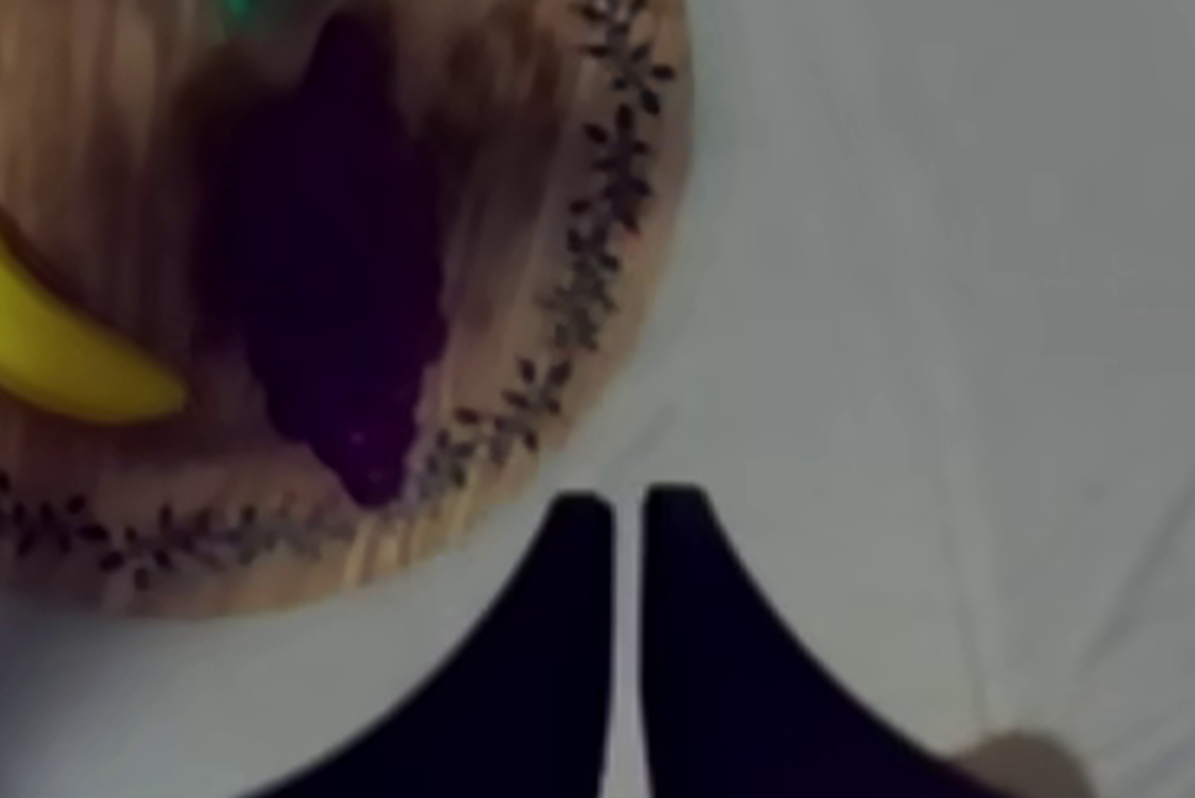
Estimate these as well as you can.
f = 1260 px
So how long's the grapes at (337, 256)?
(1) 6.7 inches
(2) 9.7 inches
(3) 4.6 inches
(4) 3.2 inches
(3) 4.6 inches
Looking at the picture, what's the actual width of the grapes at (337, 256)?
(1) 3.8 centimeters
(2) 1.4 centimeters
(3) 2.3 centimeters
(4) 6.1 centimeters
(4) 6.1 centimeters
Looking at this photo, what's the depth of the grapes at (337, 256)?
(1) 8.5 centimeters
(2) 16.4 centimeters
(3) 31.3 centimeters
(3) 31.3 centimeters
